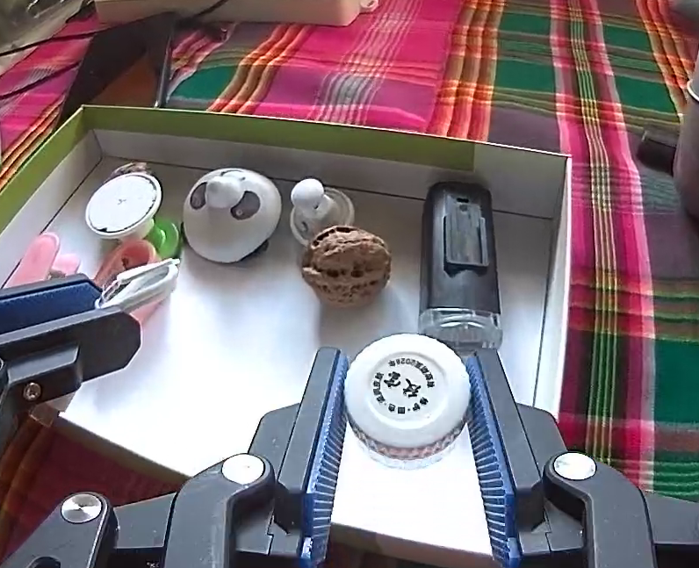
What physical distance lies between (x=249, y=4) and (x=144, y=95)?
0.393 feet

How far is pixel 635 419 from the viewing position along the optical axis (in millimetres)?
160

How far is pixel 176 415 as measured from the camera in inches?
7.06

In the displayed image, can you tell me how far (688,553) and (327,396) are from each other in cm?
7.1

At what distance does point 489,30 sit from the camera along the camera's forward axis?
33.3 centimetres

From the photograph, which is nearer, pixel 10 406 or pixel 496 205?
pixel 10 406

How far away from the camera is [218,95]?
30.3 cm

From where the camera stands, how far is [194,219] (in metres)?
0.22

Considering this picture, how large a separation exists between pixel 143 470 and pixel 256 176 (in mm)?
123

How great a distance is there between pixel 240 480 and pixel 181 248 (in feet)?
0.53

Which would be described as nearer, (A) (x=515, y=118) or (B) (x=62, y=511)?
(B) (x=62, y=511)

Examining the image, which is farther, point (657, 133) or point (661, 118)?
point (661, 118)

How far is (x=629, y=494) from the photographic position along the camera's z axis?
71 mm

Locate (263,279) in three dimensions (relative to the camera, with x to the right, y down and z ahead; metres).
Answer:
(-0.034, -0.001, 0.212)

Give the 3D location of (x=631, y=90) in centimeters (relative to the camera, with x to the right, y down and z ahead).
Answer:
(16.8, -11.4, 27.7)

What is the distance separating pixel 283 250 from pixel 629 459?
15.2 centimetres

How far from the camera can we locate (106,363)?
0.14m

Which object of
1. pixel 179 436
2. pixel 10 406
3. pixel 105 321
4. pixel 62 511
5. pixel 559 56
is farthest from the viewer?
pixel 559 56

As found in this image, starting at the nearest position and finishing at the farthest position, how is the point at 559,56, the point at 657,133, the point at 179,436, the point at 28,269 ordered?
the point at 179,436 < the point at 28,269 < the point at 657,133 < the point at 559,56

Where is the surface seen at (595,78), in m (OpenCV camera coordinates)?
(0.149, -0.124, 0.287)

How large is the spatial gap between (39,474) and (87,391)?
3.9 cm

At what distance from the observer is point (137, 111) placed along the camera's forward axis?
24.0 cm

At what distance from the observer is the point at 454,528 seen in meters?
0.15
